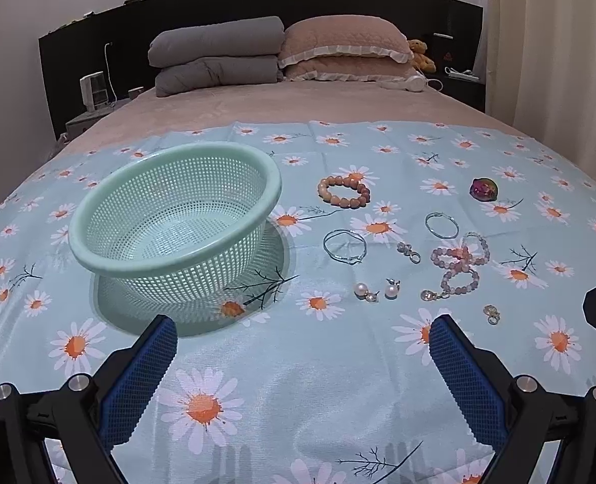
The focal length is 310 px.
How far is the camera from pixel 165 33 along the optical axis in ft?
3.685

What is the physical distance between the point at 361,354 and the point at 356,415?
0.050 metres

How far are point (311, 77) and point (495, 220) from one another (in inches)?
48.70

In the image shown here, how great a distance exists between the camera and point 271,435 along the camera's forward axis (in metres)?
0.169

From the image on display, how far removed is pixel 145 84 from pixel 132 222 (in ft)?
5.538

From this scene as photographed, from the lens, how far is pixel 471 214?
364mm

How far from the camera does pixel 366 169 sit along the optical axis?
18.27 inches

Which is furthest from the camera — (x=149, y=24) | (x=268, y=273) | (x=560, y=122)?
(x=149, y=24)

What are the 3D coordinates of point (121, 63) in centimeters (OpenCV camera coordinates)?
(-107.9, -107.2, 144.3)

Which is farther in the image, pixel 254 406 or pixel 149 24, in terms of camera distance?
pixel 149 24

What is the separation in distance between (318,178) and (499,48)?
5.207ft

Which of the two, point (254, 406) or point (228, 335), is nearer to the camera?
point (254, 406)

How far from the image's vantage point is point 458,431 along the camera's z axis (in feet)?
0.530

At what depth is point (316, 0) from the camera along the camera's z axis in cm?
136.5

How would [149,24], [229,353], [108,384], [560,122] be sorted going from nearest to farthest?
[108,384] < [229,353] < [560,122] < [149,24]

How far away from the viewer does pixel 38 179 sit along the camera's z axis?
535 millimetres

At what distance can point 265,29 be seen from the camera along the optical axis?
3.824ft

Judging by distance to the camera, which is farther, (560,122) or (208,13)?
(208,13)

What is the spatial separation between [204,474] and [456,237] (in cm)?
33.9

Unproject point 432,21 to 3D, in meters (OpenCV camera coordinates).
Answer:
(0.835, -1.364, 1.450)

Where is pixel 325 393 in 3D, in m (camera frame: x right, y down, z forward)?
(0.018, 0.102, 0.193)

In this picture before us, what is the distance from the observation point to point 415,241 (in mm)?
326

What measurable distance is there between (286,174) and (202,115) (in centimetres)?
52.1
